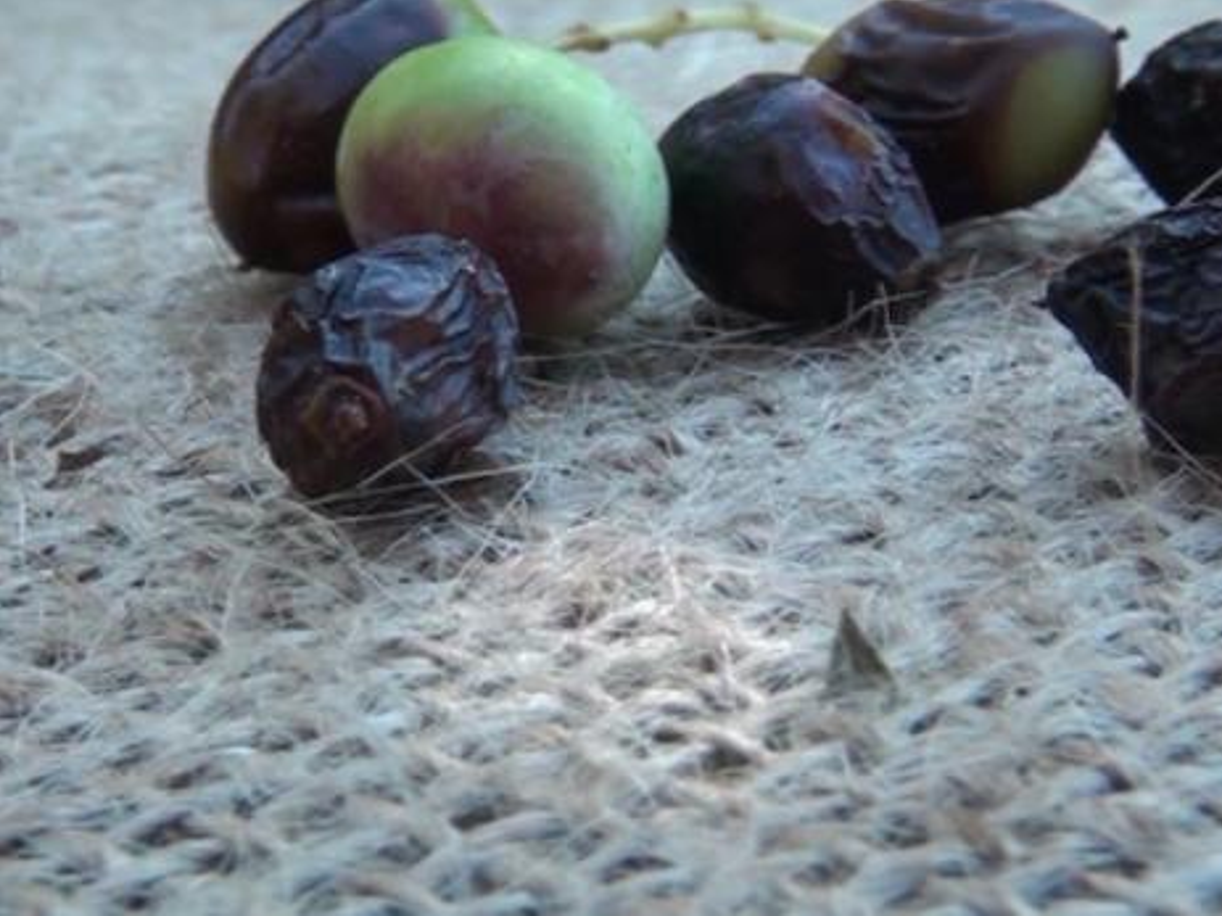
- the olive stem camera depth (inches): 8.2
